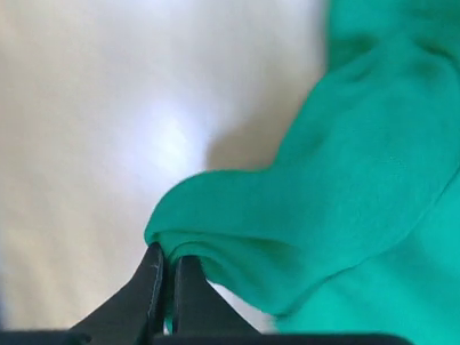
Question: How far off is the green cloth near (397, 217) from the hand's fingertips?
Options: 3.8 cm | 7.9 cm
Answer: 7.9 cm

